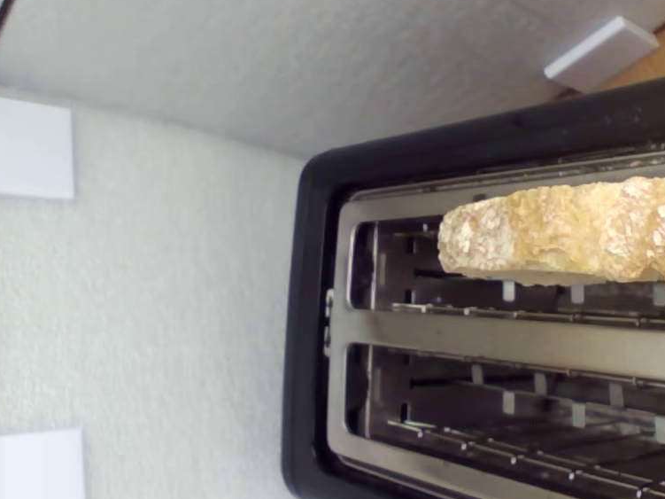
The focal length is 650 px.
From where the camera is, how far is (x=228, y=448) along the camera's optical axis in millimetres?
467

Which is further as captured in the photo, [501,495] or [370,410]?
[370,410]

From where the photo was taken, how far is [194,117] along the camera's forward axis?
527mm

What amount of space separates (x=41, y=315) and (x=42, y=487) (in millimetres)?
105

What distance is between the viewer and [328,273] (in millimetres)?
421

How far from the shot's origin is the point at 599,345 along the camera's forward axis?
0.266 meters

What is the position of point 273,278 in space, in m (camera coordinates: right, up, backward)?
(-0.049, -0.024, -0.542)

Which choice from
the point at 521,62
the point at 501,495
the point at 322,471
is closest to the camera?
the point at 501,495

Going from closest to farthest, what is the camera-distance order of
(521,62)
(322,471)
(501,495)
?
(501,495), (322,471), (521,62)

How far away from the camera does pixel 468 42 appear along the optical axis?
48.0 cm

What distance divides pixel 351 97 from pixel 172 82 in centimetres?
13.5

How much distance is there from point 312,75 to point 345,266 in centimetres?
16.8

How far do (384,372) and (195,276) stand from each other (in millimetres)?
178

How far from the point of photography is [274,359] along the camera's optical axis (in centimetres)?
51.4

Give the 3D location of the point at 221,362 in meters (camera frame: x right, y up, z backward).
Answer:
(-0.081, -0.083, -0.489)

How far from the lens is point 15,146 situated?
46.3cm

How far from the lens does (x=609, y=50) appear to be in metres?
0.498

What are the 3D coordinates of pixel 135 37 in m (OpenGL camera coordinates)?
(-0.129, 0.139, -0.444)

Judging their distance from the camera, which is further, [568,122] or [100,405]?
[100,405]

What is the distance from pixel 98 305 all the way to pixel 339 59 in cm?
24.0

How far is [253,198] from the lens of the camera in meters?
0.557

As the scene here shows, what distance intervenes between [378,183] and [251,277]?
0.175 meters

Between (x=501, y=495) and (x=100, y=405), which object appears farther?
(x=100, y=405)
